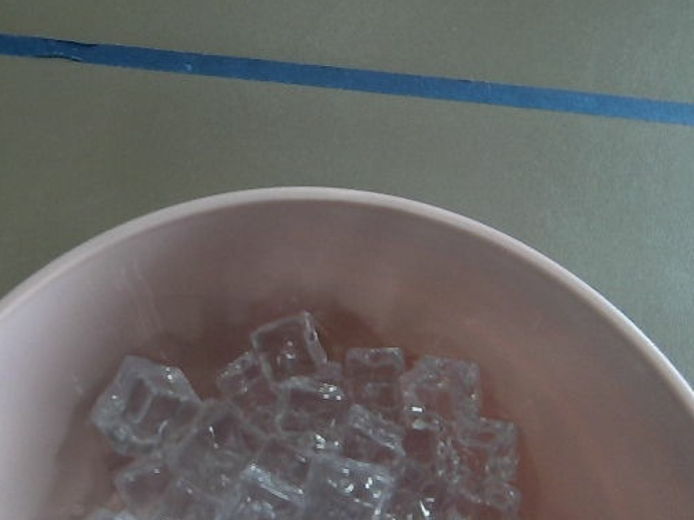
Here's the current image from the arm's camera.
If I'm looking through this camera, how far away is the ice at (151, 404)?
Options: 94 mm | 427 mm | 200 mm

200 mm

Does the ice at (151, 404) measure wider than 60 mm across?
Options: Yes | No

No

